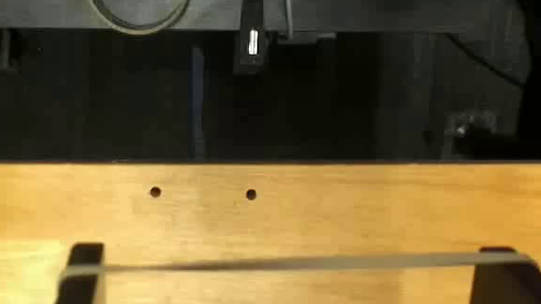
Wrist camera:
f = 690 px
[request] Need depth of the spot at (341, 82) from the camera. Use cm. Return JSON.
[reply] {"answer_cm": 159.0}
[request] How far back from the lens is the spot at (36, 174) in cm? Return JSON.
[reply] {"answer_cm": 56.6}
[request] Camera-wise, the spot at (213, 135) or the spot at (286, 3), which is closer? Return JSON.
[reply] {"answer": "spot at (286, 3)"}
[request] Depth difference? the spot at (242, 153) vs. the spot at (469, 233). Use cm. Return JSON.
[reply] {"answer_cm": 100.3}
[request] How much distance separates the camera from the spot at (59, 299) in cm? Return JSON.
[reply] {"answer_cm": 12.7}
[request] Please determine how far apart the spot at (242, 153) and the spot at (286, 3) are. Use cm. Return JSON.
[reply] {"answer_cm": 101.0}
